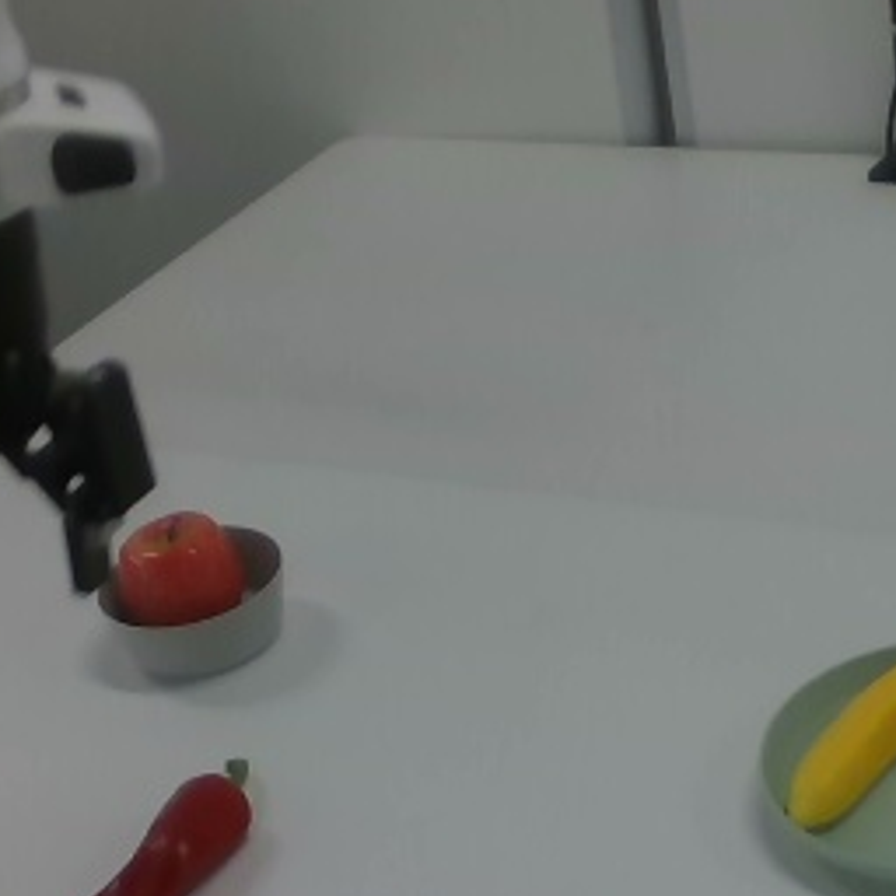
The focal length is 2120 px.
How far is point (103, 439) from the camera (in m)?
0.850
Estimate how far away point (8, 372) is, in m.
0.849
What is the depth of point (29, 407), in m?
0.855
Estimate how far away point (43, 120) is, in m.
0.798
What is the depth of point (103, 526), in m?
0.892
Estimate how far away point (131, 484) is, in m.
0.874
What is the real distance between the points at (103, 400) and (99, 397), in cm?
0.3
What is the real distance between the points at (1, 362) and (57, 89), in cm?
11.0
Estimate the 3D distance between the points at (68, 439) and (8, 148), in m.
0.134
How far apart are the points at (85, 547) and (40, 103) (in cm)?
18.6
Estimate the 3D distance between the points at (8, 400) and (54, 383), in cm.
2.1
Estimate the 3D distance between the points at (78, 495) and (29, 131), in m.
0.153
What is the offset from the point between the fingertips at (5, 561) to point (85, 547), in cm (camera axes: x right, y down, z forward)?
4.3, -0.5, -3.3
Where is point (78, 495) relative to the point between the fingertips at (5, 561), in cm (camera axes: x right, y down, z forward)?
4.5, -2.6, -5.2
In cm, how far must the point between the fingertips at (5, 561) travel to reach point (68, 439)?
7.7
